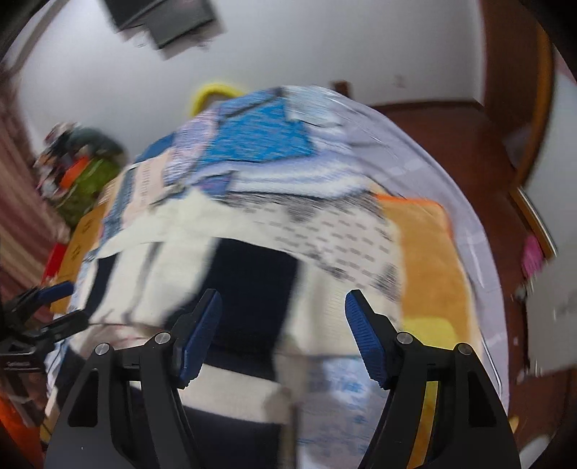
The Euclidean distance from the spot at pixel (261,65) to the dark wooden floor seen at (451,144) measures 126.8 centimeters.
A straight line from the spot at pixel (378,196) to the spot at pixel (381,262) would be 11.3 centimeters long.
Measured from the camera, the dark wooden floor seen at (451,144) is 98.0 centimeters away.
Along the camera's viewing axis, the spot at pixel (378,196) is 31.8 centimeters out.
